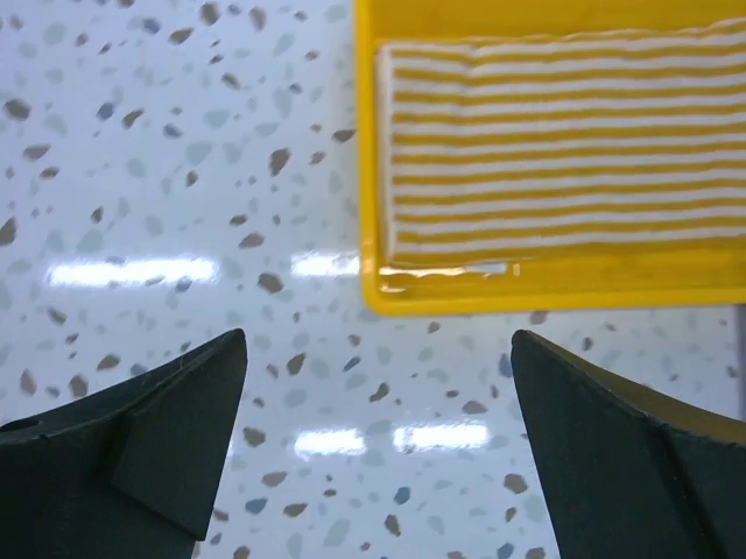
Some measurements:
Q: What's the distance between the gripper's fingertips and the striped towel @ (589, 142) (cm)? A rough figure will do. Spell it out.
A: thirty-one centimetres
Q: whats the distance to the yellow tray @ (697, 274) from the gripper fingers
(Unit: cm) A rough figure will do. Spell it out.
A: thirty-seven centimetres
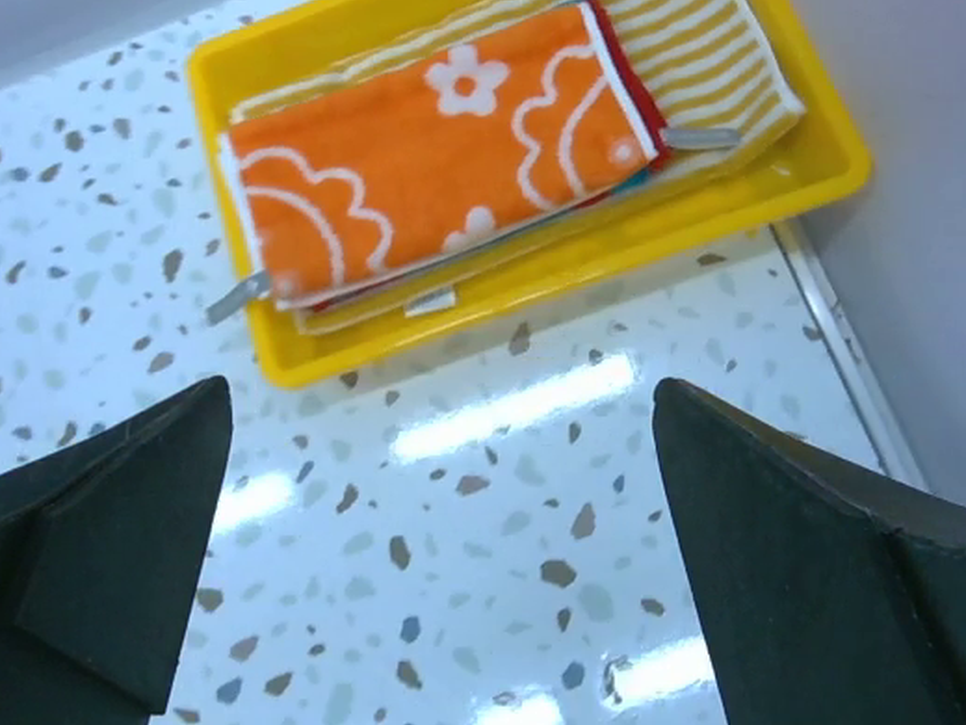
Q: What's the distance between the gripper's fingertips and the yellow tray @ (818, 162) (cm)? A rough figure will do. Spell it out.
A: thirty-eight centimetres
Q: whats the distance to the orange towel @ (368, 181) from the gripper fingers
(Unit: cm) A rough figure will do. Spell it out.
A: thirty-two centimetres
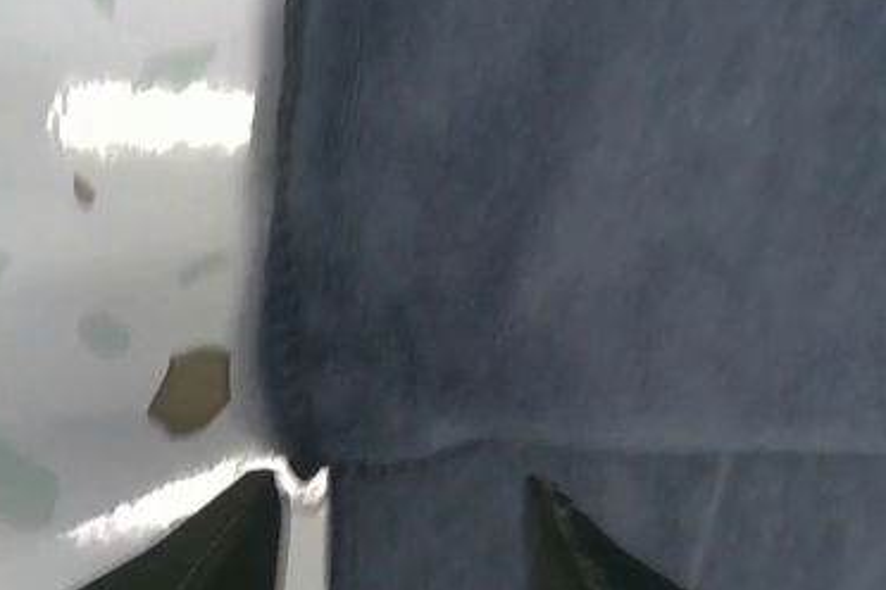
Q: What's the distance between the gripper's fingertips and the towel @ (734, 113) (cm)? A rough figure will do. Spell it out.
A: thirteen centimetres
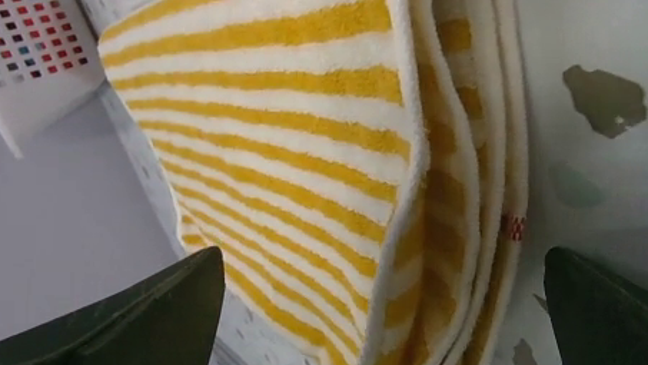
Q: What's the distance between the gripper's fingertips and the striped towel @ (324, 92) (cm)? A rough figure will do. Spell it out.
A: five centimetres
